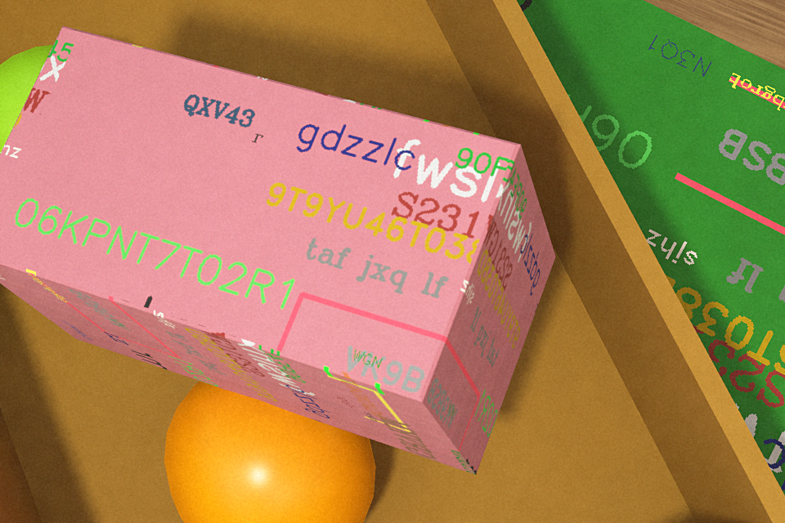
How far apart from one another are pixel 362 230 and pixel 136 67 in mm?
77

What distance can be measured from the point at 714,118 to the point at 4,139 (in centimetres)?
23.9

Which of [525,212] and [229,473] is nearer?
[525,212]

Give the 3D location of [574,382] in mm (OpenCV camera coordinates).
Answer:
(59, 39, 468)

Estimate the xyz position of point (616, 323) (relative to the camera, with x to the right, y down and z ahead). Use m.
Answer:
(0.069, 0.019, 0.447)

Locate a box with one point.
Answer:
[275,241]

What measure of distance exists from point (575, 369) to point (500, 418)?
0.03 m

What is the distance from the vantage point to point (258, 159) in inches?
13.64

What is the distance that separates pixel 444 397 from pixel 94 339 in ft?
0.41

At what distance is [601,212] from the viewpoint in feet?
1.36

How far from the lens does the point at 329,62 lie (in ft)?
1.66

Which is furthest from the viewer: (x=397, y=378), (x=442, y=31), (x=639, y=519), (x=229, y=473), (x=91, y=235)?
(x=442, y=31)

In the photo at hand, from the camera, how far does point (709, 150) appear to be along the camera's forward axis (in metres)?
0.50

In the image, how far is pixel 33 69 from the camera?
1.446 ft

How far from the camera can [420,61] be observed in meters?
0.51

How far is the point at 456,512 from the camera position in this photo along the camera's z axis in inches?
17.86

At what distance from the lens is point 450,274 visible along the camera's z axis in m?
0.33
